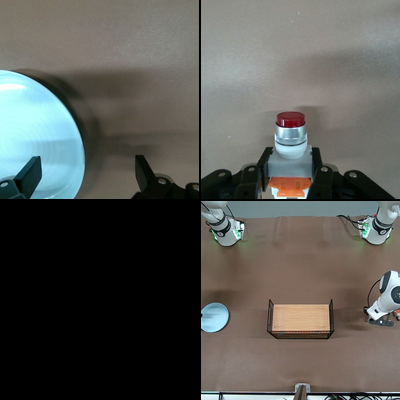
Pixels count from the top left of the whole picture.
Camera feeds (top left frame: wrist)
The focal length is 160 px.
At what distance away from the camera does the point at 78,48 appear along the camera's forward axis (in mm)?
165

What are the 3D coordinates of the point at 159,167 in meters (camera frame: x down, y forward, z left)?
(0.075, 0.176, -0.066)

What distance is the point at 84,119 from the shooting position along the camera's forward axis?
0.181 meters

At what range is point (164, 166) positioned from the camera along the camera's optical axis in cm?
17.5

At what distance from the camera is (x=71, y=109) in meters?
0.181

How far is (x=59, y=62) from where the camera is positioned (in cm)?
17.1

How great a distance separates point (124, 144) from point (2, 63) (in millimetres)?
167

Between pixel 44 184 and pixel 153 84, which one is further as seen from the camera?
pixel 44 184

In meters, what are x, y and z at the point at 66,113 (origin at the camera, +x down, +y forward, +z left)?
(0.015, 0.175, 0.035)

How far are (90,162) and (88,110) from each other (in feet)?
0.212

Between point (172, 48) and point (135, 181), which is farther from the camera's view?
point (135, 181)

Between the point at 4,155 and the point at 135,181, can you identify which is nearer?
the point at 135,181

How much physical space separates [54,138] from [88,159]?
0.047 m

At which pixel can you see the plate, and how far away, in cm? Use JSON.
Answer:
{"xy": [18, 133], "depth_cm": 19.8}

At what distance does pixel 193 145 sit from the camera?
165mm

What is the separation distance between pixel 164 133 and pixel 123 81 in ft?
0.229

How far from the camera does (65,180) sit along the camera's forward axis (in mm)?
198

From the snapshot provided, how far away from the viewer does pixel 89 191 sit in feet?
0.652
